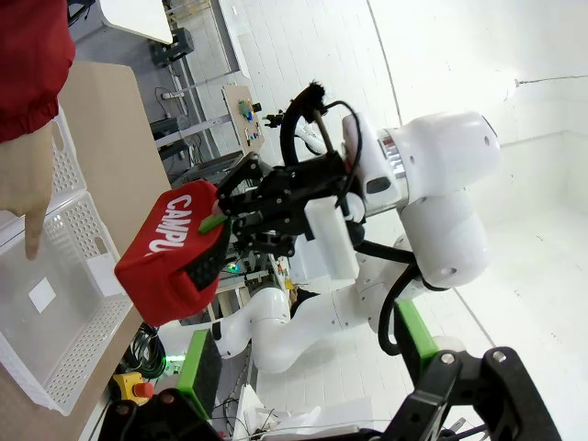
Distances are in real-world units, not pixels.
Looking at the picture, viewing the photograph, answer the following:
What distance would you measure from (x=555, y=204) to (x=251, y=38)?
4.86 meters

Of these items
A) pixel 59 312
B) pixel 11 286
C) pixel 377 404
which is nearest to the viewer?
pixel 11 286

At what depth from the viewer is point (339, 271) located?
278 mm

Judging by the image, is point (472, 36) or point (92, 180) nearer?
point (92, 180)

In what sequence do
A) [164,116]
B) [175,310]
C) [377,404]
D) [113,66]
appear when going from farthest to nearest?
[164,116] > [377,404] > [113,66] > [175,310]

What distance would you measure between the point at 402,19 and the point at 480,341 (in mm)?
3511

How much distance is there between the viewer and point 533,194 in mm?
3963

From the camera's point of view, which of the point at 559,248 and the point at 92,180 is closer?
the point at 92,180

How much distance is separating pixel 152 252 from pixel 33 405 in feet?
1.04

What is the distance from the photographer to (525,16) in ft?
9.53

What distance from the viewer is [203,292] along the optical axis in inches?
11.81

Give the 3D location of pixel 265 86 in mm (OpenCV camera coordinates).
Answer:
(-322, -1590, 3604)

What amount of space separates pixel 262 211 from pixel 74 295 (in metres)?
0.38

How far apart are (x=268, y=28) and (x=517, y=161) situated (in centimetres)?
361.7

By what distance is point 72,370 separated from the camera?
1.231 ft

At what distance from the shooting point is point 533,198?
3.99 meters

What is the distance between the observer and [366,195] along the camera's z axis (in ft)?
1.00

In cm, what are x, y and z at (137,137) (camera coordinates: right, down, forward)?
(-42.5, -23.9, 81.8)

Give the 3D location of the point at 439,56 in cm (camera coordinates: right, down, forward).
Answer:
(170.6, -198.1, 331.4)

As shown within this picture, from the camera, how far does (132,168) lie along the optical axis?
76.9 cm

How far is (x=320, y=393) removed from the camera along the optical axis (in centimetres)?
290.7

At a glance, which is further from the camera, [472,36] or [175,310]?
[472,36]

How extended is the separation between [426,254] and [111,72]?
2.773ft
